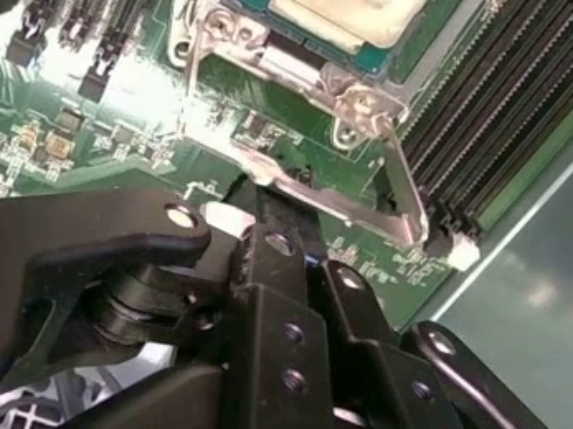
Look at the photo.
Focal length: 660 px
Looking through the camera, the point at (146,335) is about 11.0 cm away.
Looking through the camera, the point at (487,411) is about 10.9 cm away.
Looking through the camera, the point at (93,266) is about 9.3 cm away.
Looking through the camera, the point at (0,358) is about 6.6 cm away.
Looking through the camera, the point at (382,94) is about 19.5 cm away.
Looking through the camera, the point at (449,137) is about 20.6 cm away.
